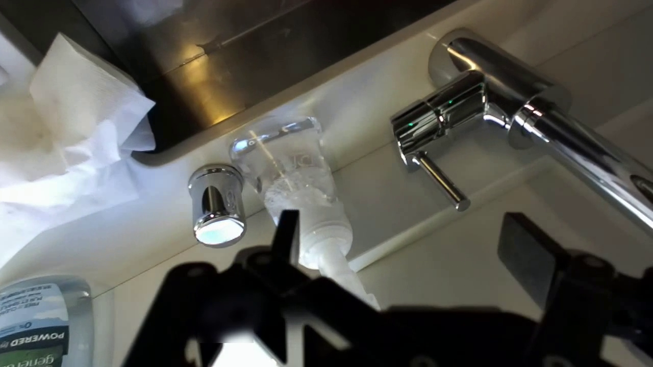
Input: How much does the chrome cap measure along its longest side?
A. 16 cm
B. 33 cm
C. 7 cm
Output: C
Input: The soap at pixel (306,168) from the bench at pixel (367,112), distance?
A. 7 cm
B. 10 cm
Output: B
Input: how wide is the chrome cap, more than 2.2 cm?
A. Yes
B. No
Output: A
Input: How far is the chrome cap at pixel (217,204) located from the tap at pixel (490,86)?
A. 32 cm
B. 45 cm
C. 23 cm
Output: C
